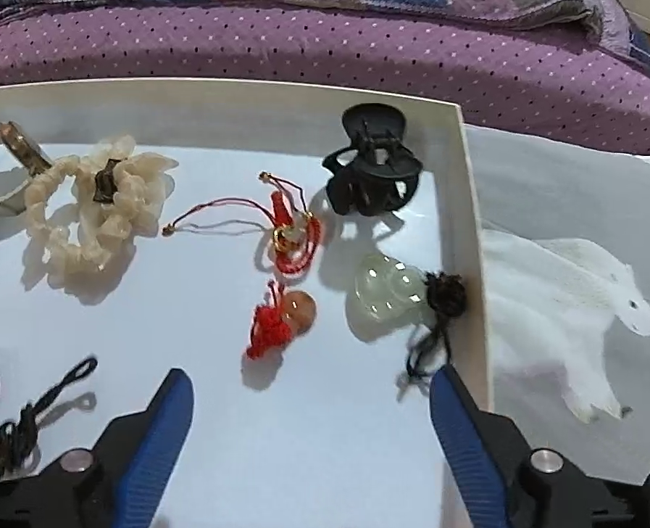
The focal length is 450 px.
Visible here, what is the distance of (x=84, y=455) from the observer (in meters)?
0.074

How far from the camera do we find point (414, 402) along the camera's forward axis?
0.184 m

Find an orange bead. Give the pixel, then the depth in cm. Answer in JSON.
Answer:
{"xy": [282, 323], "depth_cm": 18.1}

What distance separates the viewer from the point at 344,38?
0.756 meters

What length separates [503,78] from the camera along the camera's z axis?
29.98 inches

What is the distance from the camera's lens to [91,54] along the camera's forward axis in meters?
0.757

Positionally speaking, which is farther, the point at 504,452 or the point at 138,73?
the point at 138,73

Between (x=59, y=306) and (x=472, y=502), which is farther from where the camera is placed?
(x=59, y=306)

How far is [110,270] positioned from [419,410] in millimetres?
159

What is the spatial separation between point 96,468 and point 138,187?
153 mm

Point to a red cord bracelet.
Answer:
[293, 232]

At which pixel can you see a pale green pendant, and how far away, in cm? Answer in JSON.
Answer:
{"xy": [384, 290], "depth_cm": 20.2}

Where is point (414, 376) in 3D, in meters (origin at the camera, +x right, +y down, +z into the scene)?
(0.039, 0.049, 0.189)

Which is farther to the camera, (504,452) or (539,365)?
(539,365)

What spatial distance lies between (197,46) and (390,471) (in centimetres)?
82.1

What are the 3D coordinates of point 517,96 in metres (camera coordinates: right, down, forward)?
(0.387, -0.331, 0.788)

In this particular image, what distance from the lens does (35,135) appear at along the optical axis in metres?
0.240

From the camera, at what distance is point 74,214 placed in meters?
0.216

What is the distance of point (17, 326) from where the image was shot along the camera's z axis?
184mm

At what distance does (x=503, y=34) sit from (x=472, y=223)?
778 millimetres
